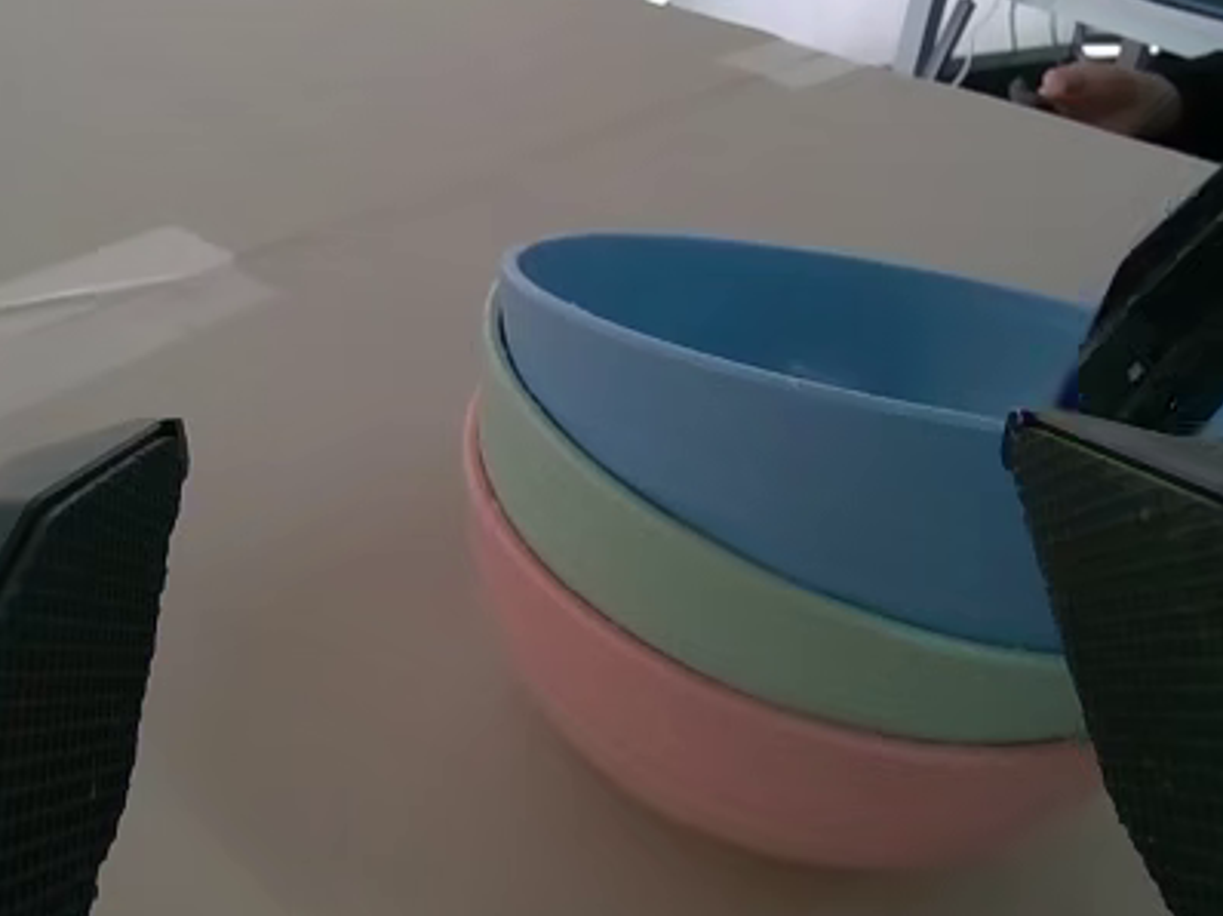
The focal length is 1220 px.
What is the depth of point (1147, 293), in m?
0.227
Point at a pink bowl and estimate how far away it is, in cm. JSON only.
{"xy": [791, 788], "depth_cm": 19.1}
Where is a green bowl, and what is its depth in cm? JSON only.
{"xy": [757, 634], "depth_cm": 18.3}
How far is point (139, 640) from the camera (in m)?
0.090
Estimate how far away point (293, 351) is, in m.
0.367
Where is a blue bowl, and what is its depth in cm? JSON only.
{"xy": [806, 404], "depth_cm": 16.8}
